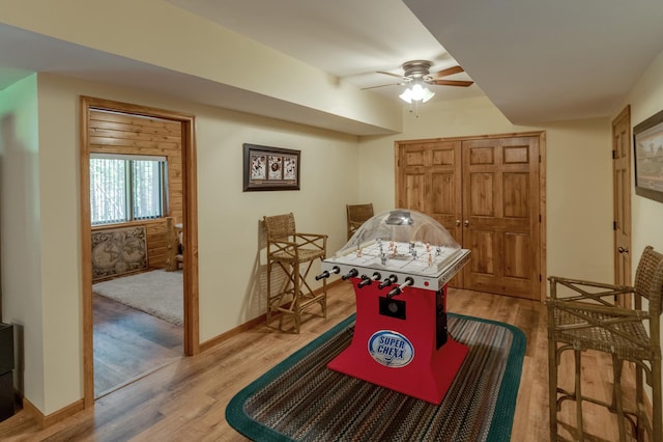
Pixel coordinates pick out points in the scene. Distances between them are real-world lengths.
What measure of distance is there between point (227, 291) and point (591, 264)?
405 centimetres

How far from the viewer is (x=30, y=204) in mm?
2367

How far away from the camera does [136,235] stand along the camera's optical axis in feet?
20.6

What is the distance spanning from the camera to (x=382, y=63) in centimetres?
337

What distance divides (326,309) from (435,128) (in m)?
2.88

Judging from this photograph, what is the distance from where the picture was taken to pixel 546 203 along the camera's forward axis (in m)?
4.52

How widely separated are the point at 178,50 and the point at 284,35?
810 millimetres

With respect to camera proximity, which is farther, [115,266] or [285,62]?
[115,266]

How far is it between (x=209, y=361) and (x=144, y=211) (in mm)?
4373

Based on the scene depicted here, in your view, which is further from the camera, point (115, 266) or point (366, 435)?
point (115, 266)

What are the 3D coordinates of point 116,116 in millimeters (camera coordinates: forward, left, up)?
(5625, 3239, 1569)

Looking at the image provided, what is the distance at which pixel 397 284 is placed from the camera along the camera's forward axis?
257 cm

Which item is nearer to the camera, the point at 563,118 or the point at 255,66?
the point at 255,66

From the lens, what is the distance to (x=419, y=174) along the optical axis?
17.6 ft

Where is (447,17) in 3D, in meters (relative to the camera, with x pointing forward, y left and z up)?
(1.62, -0.50, 0.88)

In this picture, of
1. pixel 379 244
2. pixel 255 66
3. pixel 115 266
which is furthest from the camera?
pixel 115 266

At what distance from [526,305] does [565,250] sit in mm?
794

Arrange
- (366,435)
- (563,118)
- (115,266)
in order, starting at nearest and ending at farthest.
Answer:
1. (366,435)
2. (563,118)
3. (115,266)

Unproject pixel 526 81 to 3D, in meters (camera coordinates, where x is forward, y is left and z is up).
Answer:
(2.64, -1.38, 0.98)

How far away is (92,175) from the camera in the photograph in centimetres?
599

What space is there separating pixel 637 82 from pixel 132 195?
6785mm

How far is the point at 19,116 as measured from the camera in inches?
95.8

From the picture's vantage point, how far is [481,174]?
4902 mm
